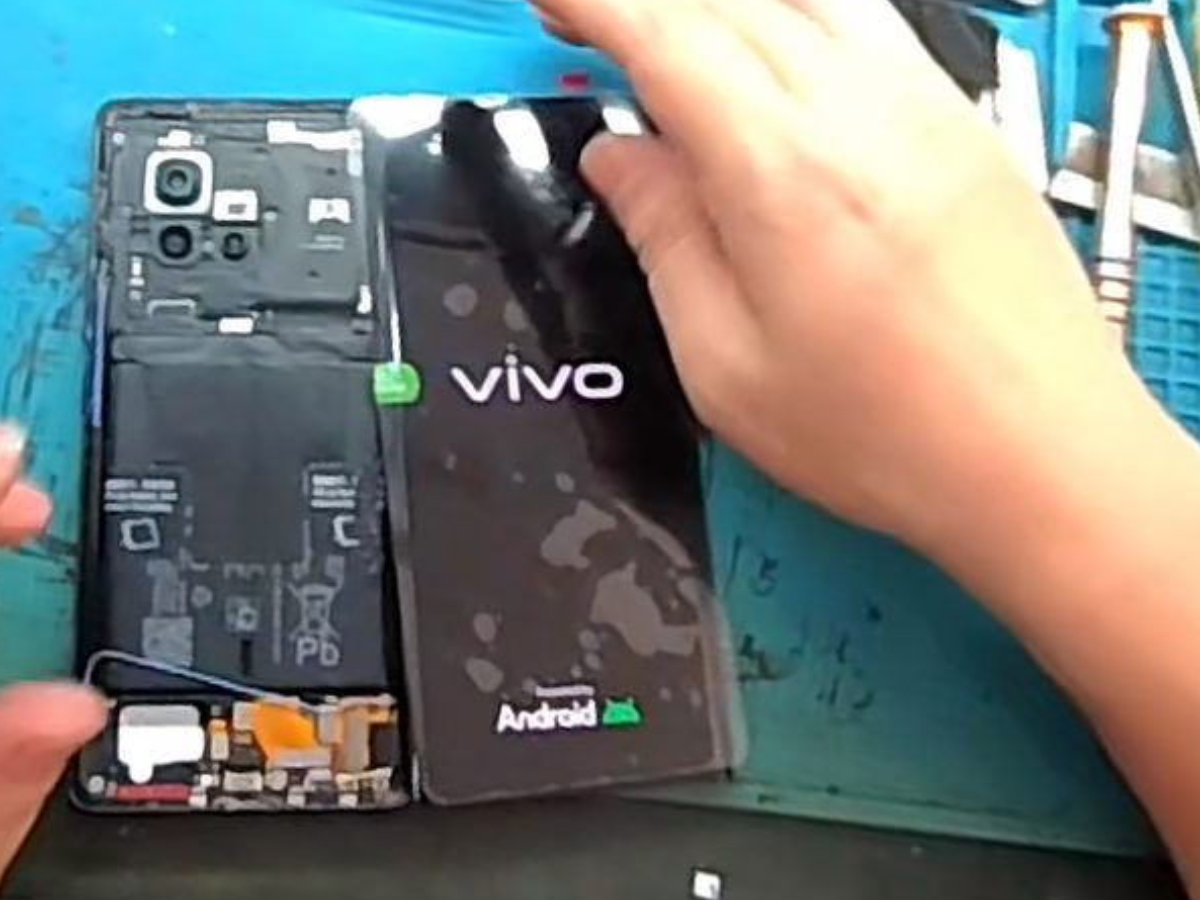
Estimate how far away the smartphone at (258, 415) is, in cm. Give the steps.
Edge pixels: (240, 103), (240, 813)
True size across the line of sight ≈ 16.2 cm
Apparent size = 813 − 103 = 710 px
Focal length ≈ 1410 px
Distance = focal length × true size ÷ apparent size = 1410 × 16.2 ÷ 710 = 32.2 cm
